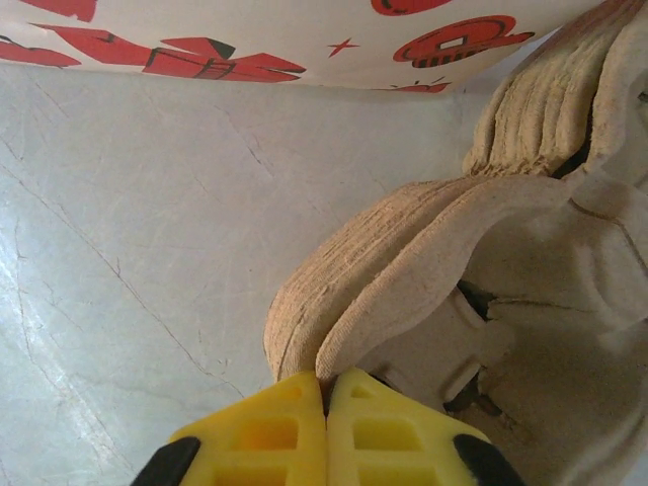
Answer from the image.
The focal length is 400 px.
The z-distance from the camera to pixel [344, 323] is 8.7cm.
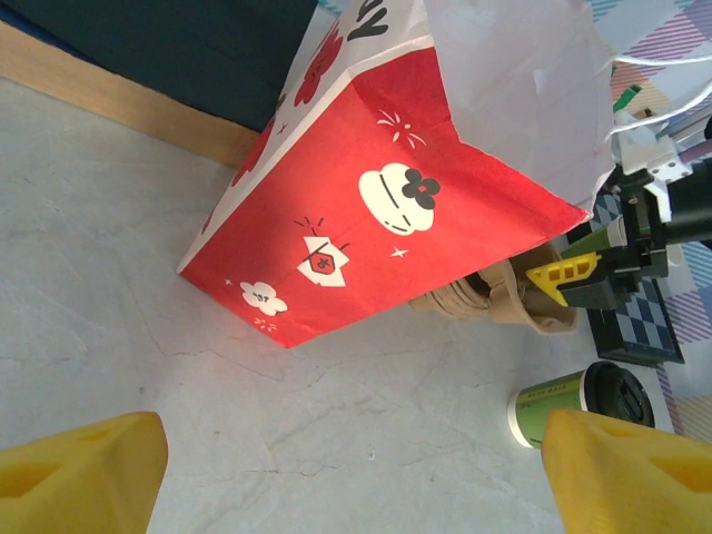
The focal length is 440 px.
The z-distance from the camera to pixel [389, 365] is 42.1cm.
